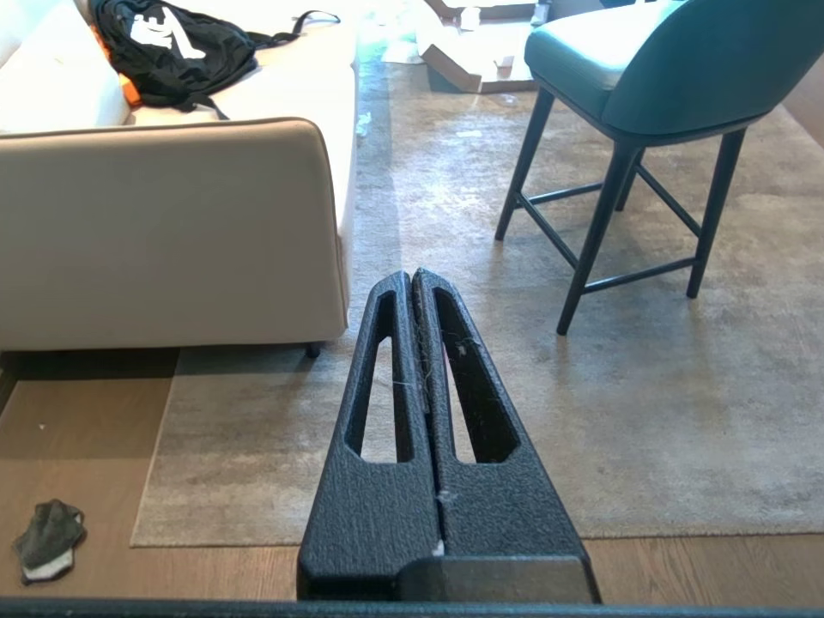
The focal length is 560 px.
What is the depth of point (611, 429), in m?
1.206
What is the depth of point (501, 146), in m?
1.881
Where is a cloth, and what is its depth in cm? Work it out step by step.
Pixel: (47, 538)
Edges: (23, 532), (75, 556)
Size in the image = √((75 - 23)² + (556 - 532)²) = 57 px
True size ≈ 11.3 cm
Depth = focal length × true size / size in the image = 560 × 11.3 / 57 = 111.0 cm
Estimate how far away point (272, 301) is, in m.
1.117
